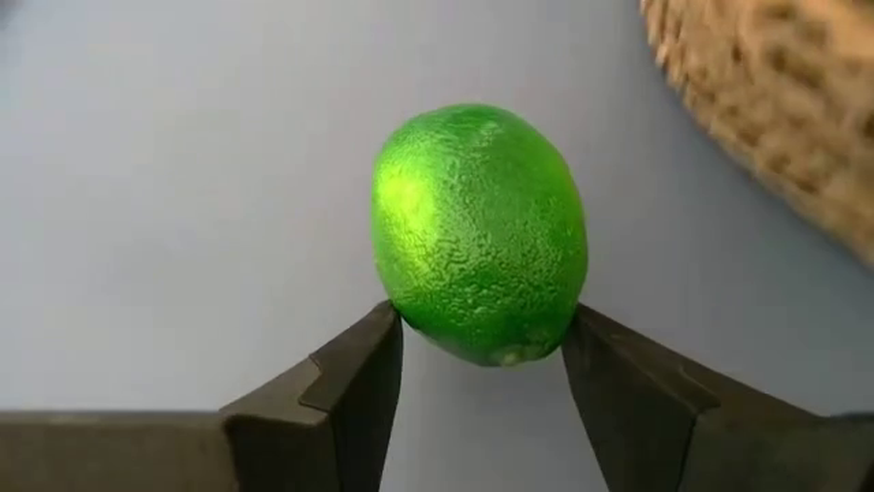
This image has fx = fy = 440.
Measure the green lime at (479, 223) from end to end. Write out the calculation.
Actual size: about 5.5 cm
Edges: (479, 105), (479, 364)
Size in the image = 364 - 105 = 259 px
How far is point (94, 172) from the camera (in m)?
0.204
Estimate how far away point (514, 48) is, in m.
0.196
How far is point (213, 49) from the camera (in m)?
0.231
